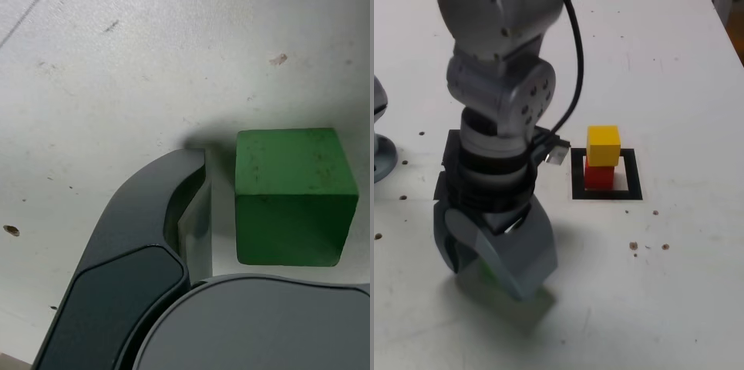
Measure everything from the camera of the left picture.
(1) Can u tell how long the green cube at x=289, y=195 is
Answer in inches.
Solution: 2.1
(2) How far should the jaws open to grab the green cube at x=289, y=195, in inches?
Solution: 1.5
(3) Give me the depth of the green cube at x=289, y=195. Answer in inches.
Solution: 3.8
